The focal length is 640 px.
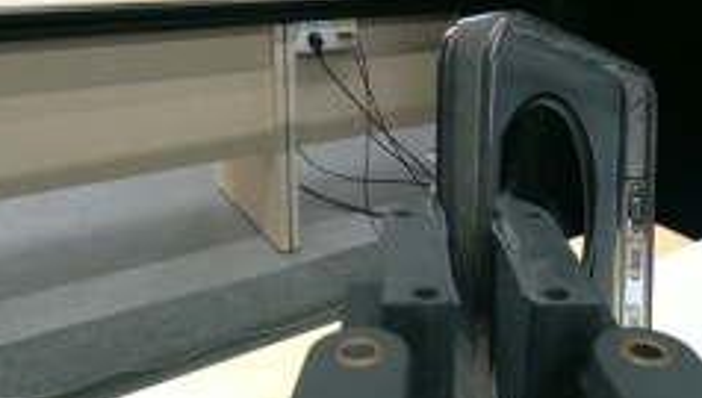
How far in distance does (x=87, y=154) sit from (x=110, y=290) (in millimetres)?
408

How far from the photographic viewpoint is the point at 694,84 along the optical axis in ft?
3.940

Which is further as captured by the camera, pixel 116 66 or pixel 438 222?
pixel 116 66

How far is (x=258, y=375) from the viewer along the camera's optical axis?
0.486m

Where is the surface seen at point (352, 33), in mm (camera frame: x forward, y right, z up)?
(1695, 8, 434)

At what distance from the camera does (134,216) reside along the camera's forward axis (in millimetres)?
2169

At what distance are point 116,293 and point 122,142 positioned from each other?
430 millimetres

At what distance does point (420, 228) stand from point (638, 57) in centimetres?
136.8

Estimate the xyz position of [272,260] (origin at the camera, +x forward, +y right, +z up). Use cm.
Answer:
(190.7, -22.4, -18.2)

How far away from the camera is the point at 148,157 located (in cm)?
164.6

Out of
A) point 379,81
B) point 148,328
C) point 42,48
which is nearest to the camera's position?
point 42,48

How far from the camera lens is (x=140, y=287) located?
1787 millimetres

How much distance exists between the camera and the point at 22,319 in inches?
65.63

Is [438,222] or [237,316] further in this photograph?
[237,316]

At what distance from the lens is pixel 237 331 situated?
1611 millimetres

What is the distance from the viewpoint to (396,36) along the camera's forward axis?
1.784 meters

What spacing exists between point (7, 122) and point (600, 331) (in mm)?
1598
